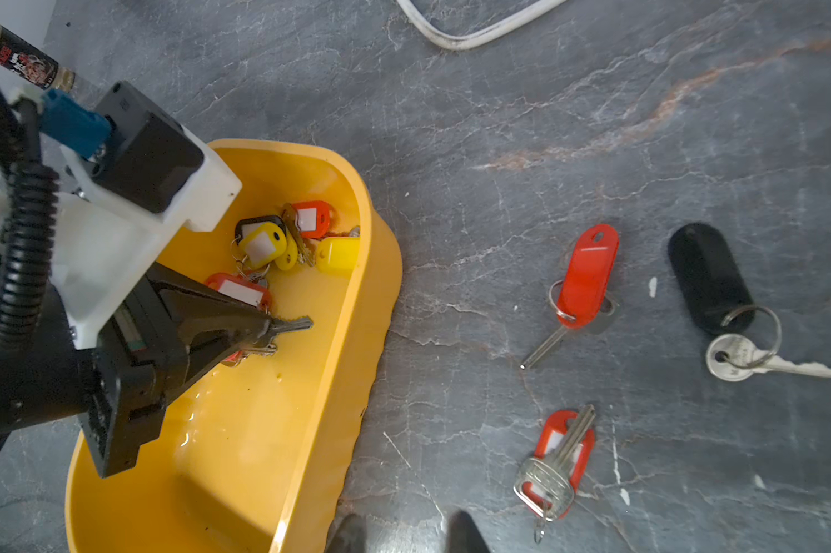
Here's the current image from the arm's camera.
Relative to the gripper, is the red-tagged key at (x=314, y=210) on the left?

Yes.

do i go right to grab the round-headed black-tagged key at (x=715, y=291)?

Yes.

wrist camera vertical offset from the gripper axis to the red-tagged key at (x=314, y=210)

Up by 32 mm.

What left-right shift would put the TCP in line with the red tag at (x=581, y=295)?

Right by 80 mm.

